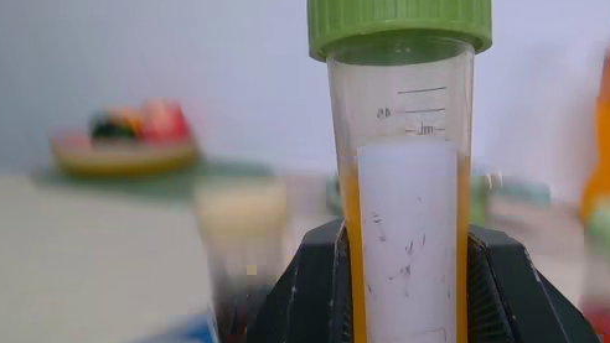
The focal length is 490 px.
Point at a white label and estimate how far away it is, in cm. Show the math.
Position in the image: (406, 176)
Opposite edges: (365, 287), (455, 287)
Size in the image = 455 - 365 = 90 px
Actual size ≈ 1.6 cm
Distance = focal length * actual size / size in the image = 490 * 1.6 / 90 = 8.7 cm
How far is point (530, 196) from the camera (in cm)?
45.2
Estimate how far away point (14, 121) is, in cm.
90.5
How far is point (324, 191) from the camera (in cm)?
62.1
